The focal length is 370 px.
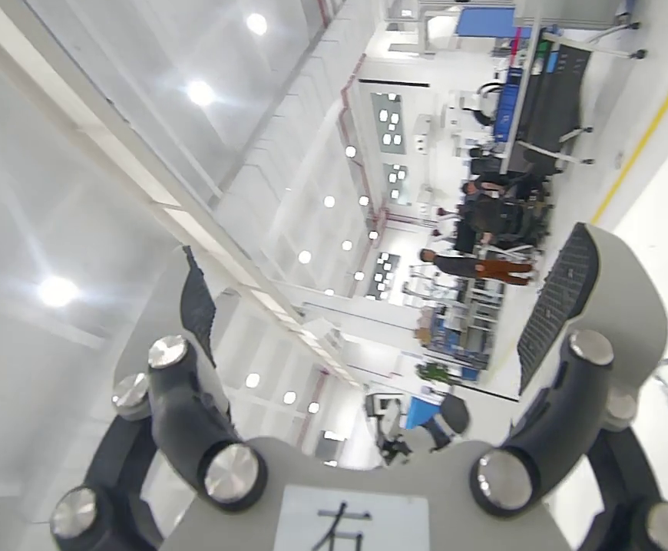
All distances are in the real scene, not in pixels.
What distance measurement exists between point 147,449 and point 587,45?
3043 millimetres

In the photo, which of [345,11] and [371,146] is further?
[371,146]

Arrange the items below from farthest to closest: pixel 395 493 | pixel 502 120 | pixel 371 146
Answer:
pixel 371 146 > pixel 502 120 > pixel 395 493

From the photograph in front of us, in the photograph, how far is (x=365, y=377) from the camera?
19.959ft

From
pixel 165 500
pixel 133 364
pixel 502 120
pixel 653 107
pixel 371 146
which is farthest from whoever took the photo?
pixel 371 146

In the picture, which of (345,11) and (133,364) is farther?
(345,11)

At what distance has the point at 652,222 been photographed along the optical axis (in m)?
0.45

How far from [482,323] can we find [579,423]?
5646 millimetres

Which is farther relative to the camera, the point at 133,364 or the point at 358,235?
the point at 358,235

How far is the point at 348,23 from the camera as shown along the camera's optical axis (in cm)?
427.8

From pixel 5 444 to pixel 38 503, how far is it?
2.156 ft

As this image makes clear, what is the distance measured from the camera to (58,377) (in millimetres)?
3069

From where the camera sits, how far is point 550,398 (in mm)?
71

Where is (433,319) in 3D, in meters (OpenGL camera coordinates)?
(1.441, -0.607, -5.396)

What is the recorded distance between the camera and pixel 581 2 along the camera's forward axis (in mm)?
2171

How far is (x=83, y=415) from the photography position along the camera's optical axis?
3.31 meters

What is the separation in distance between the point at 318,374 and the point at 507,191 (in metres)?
4.26

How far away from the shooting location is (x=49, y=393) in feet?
9.94

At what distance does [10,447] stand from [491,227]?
4.72 metres

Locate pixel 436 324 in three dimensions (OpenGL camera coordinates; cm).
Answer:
(148.2, -67.3, -538.8)

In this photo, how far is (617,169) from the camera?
2.20m

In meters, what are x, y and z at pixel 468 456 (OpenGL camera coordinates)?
(0.023, -0.030, -0.064)

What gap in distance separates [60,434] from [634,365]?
160.66 inches
